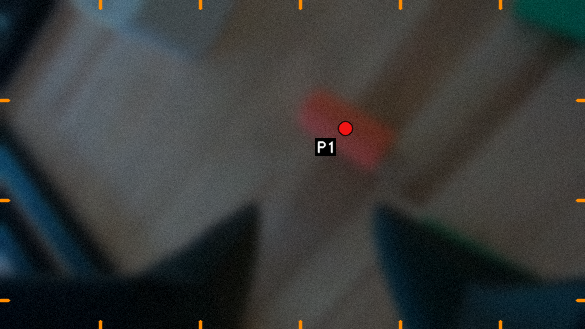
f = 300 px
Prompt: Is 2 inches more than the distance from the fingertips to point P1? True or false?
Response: false

